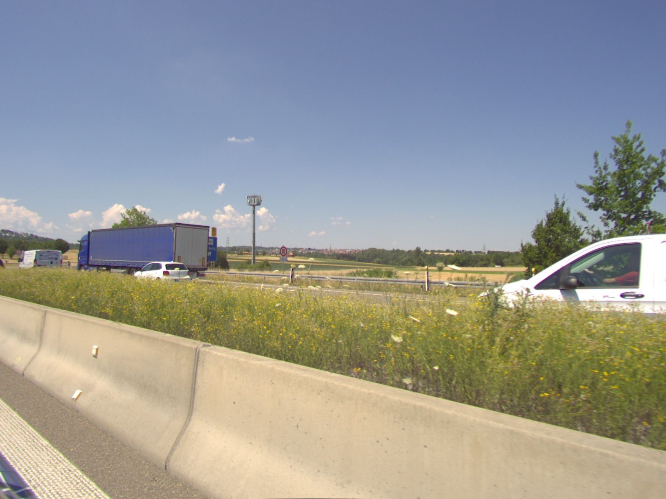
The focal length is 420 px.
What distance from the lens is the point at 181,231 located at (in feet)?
83.8

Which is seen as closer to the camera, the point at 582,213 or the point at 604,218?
the point at 582,213

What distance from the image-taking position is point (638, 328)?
2.34m

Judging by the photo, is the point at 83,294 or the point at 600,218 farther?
the point at 600,218

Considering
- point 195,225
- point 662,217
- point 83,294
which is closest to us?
point 83,294

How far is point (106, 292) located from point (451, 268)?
5.50 meters

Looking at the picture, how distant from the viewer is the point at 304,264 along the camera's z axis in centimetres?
427

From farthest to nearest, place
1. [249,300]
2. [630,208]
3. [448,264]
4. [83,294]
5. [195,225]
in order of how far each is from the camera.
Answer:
[195,225] → [630,208] → [249,300] → [83,294] → [448,264]

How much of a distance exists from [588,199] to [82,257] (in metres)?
37.7

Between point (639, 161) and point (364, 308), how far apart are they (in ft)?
50.9

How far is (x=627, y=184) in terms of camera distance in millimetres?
19842

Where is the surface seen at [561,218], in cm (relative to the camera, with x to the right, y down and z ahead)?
(1179, -158, 2197)

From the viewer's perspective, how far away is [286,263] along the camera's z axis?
103 feet

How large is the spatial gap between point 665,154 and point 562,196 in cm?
456

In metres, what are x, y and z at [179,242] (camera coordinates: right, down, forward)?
(-9.68, -0.40, 25.67)

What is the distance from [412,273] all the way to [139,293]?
4587 millimetres

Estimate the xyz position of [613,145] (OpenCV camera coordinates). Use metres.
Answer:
(12.99, -4.71, 19.82)

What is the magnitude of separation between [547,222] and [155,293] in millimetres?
21396

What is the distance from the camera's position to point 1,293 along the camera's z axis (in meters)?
7.80

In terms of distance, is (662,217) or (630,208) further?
(662,217)

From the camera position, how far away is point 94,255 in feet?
113

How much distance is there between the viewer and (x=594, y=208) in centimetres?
2146

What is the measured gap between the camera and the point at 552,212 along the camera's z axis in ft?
74.0
